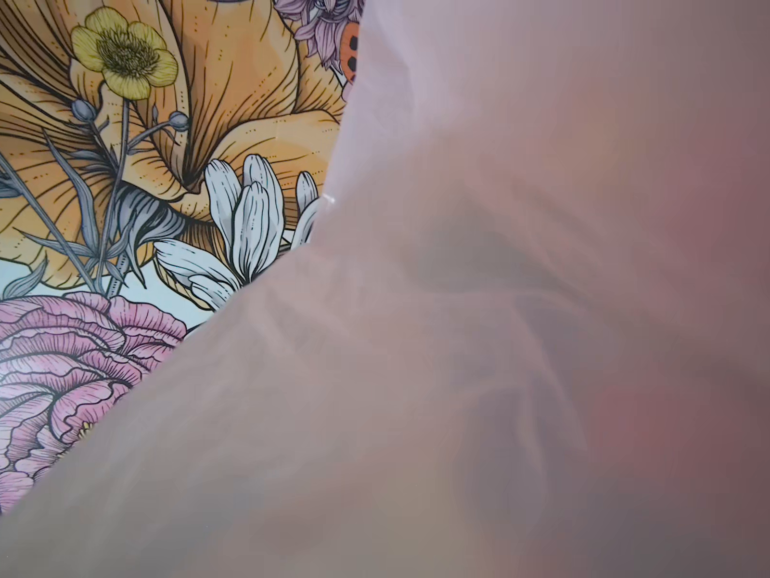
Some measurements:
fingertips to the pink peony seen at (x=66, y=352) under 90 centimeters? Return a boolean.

True

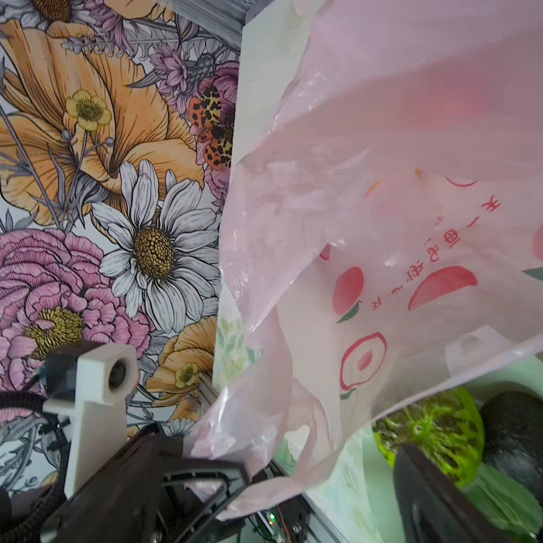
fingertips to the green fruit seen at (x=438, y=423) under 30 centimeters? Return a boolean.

True

